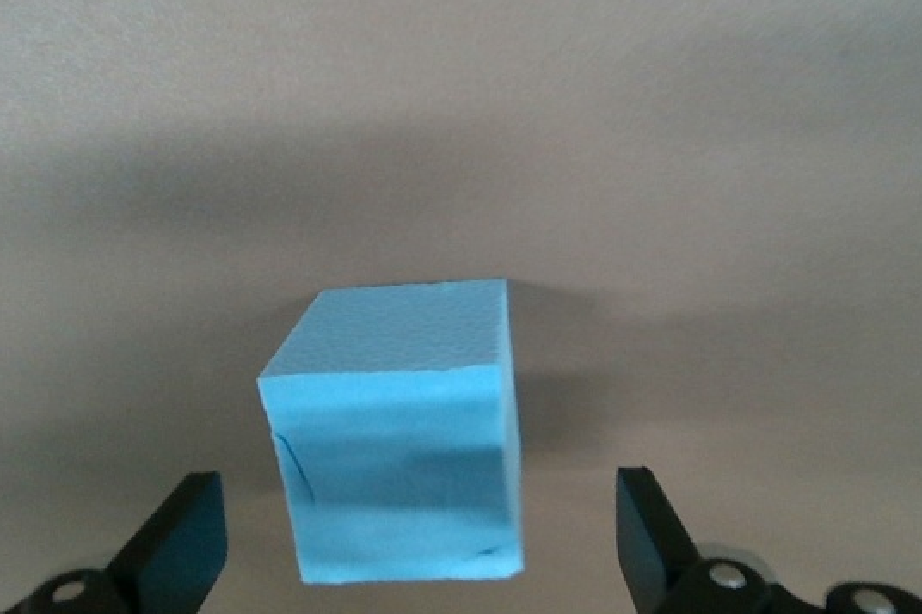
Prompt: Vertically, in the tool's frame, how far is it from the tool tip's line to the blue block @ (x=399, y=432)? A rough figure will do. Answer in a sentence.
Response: I'd say 2 cm up.

